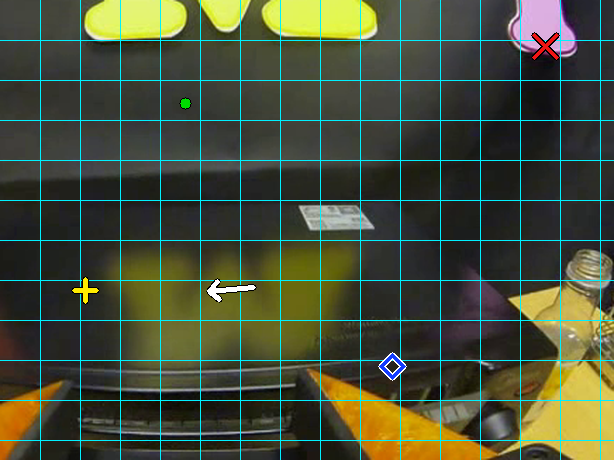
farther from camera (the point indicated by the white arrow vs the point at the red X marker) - the point at the red X marker
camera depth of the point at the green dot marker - 43 centimeters
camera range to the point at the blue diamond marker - 16 centimeters
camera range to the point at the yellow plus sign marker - 19 centimeters
